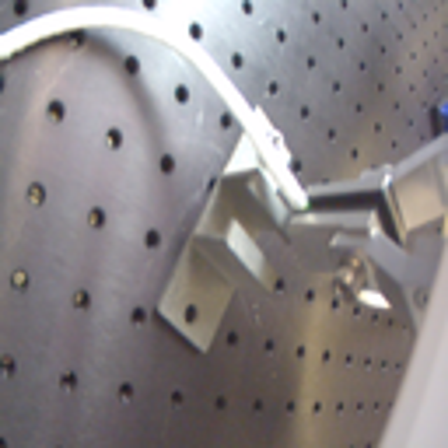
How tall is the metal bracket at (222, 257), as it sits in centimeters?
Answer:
3.0 centimeters
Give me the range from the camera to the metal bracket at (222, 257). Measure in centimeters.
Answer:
15.4 centimeters
